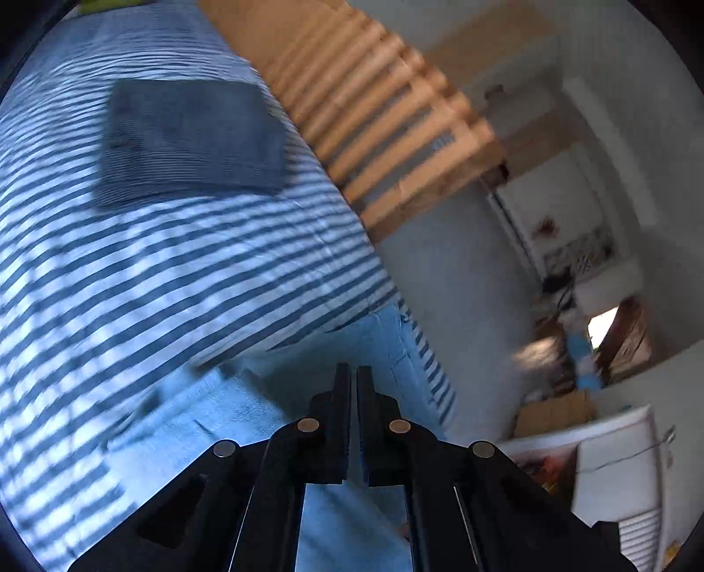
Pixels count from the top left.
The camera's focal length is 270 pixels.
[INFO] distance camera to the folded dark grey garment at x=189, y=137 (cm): 22
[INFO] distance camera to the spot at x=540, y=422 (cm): 146
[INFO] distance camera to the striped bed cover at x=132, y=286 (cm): 17
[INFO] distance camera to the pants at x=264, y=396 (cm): 19
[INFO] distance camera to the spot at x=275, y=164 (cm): 31
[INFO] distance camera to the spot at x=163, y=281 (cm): 19
